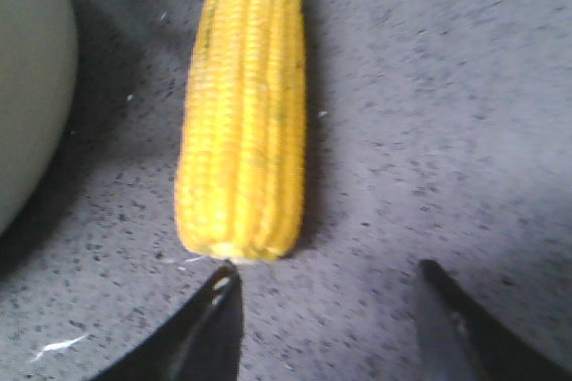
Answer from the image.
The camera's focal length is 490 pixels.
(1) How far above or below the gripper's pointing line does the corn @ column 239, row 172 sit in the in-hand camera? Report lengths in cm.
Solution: up 0.4 cm
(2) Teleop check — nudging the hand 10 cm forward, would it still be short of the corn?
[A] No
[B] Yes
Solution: A
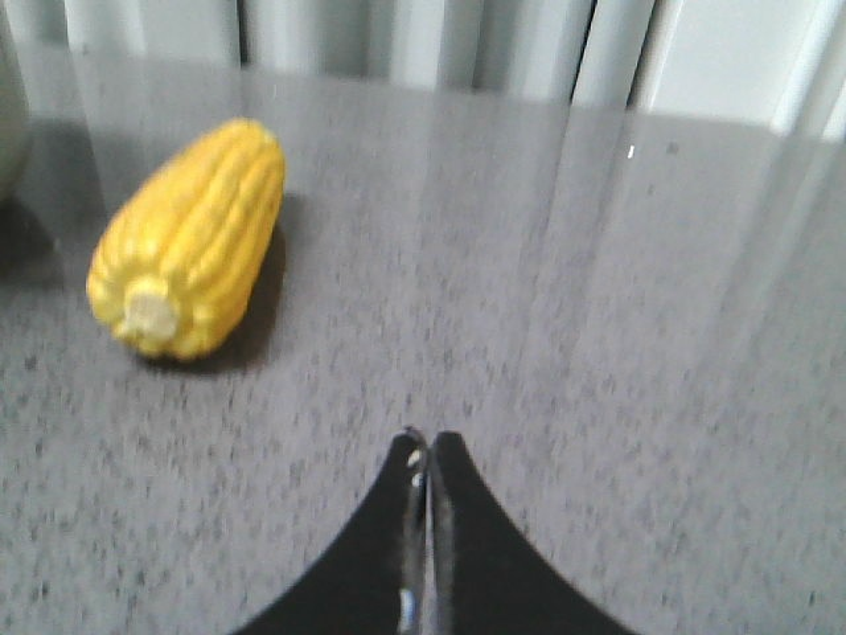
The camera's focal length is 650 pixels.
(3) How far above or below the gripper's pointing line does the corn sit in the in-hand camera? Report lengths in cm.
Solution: up 1.3 cm
